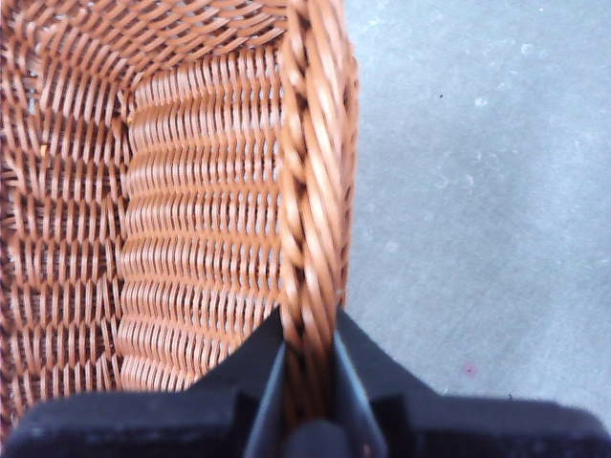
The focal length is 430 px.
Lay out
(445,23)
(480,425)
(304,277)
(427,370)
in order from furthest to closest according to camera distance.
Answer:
(445,23)
(427,370)
(304,277)
(480,425)

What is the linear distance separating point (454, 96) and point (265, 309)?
1.197 feet

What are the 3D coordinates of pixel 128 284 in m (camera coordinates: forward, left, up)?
(0.231, 0.093, -0.029)

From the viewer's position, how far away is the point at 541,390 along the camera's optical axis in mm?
353

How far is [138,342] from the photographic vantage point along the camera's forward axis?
220 millimetres

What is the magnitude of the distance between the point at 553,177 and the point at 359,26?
265 mm

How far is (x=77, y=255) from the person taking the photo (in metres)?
0.227

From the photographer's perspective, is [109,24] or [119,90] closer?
[109,24]

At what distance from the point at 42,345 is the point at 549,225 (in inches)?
15.77

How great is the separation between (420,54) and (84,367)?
1.411ft

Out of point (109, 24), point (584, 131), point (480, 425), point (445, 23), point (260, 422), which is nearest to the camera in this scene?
point (480, 425)

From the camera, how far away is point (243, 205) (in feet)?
0.608

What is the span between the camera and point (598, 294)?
0.372 meters

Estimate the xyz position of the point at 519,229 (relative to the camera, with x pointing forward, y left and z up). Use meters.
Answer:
(0.396, -0.197, -0.001)

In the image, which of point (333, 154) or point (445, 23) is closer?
point (333, 154)

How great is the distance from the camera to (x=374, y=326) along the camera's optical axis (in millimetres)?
383

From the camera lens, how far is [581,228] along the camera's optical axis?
39.1cm

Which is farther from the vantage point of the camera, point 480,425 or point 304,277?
point 304,277

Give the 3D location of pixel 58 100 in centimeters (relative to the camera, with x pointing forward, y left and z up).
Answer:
(21.5, 12.1, 6.3)

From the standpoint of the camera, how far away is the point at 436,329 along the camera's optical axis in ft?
1.235

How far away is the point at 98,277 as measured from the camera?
23.2cm

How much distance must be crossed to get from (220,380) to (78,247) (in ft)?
0.580

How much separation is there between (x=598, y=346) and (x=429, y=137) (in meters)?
0.239
